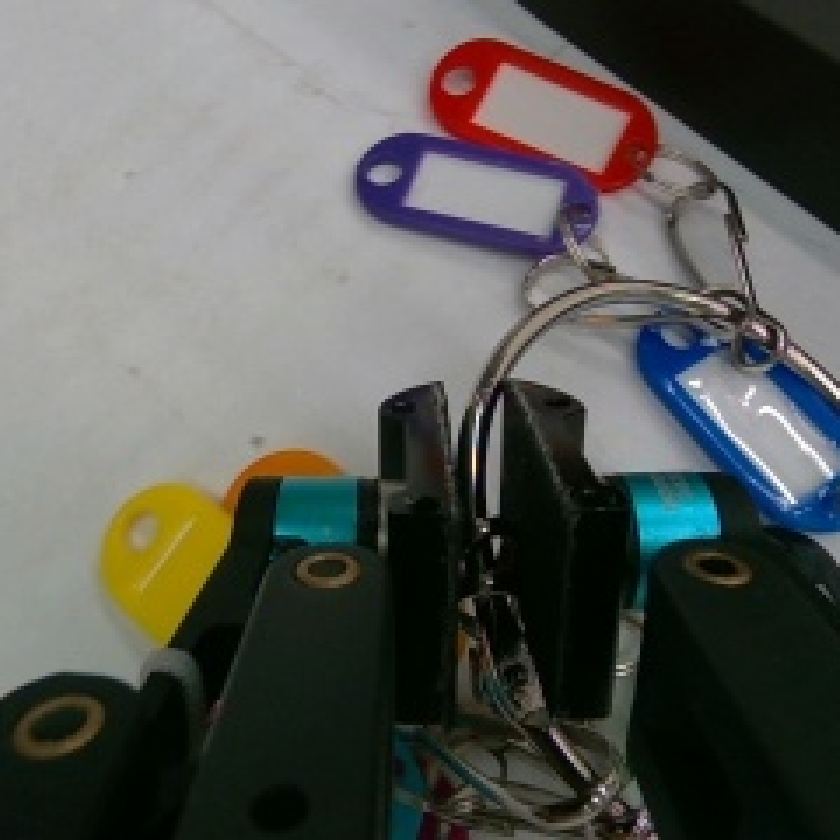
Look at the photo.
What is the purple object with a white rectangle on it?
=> It is a plastic key tag.
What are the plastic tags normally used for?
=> Labelling keys
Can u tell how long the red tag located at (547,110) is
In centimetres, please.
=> 4.8cm.
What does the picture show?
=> A black gripper with teal parts is around a large metal ring with colourful plastic tags attached, over a whitish surface.
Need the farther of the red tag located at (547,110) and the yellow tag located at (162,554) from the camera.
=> The red tag.
